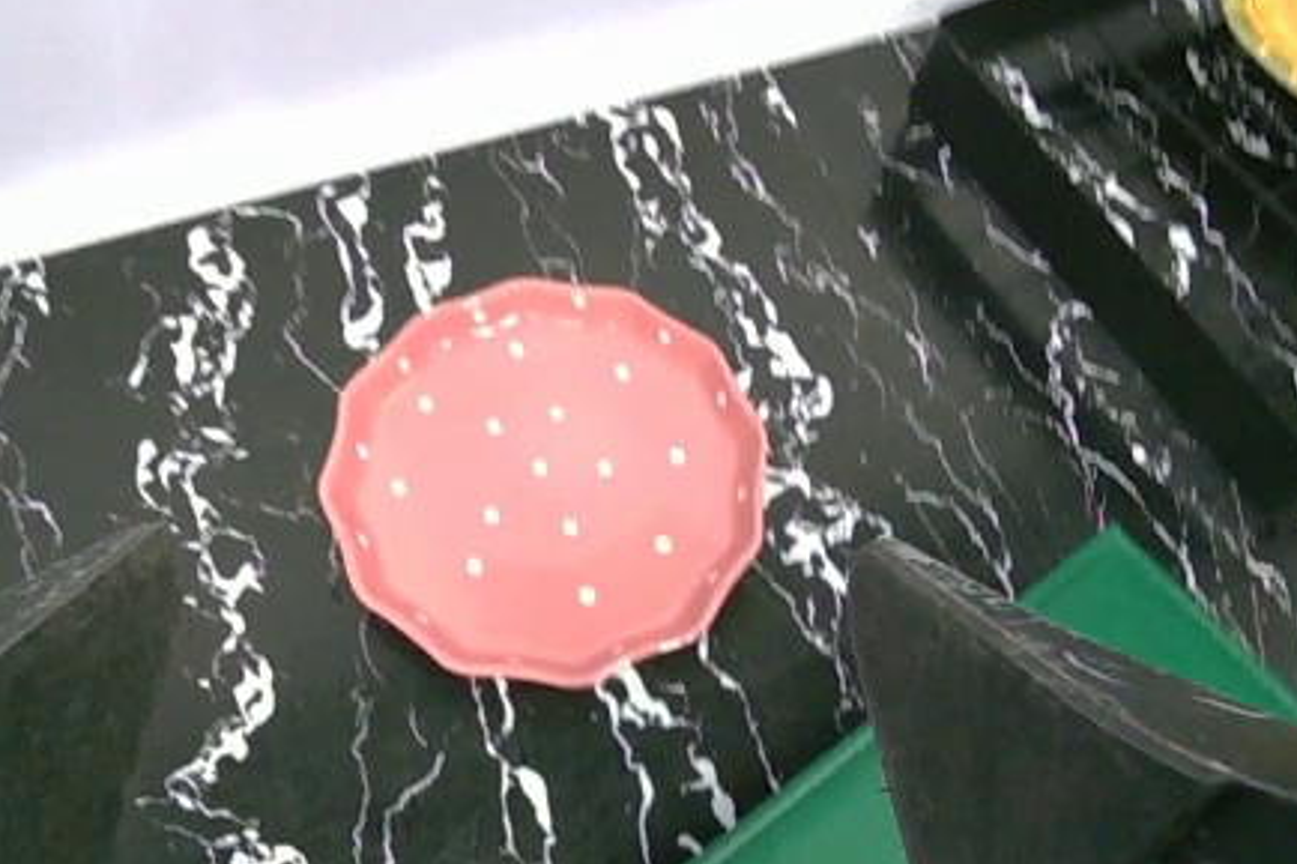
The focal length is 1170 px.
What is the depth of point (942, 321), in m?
0.575
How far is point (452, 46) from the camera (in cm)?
61.7
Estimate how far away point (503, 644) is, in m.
0.491
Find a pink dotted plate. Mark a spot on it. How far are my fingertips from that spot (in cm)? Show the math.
Where the fingertips would meet: pixel (512, 554), depth ≈ 14.9 cm
Pink dotted plate: pixel (539, 488), depth ≈ 52.6 cm
Ahead = object depth - fingertip depth = 52.6 - 14.9 = 37.7 cm
Right of the fingertips ≈ 0.7 cm
Down from the fingertips ≈ 1.9 cm
Distance = √(ahead² + right² + down²) = √(37.7² + 0.7² + 1.9²) = 37.8 cm
